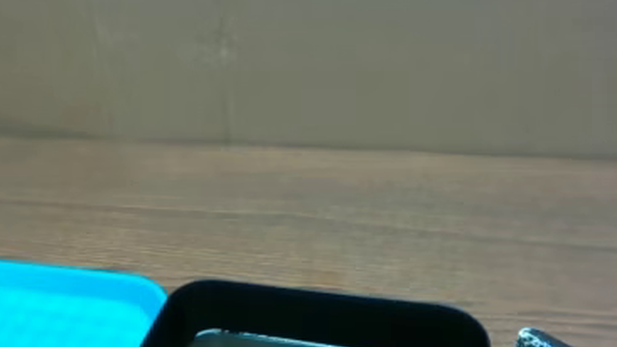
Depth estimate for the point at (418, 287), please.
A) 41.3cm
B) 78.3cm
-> A
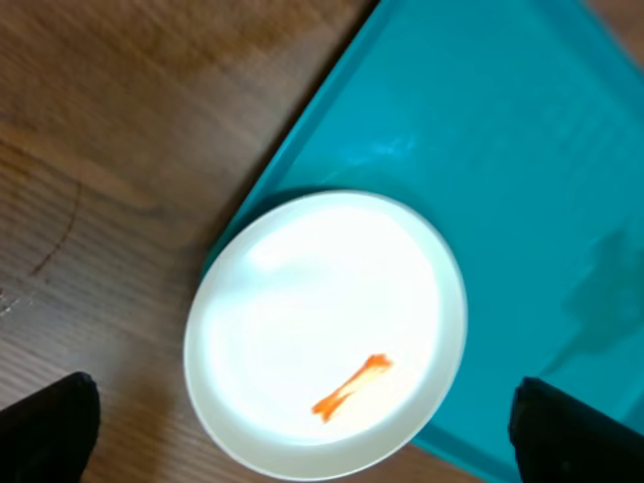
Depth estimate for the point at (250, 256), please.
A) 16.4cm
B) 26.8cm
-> B
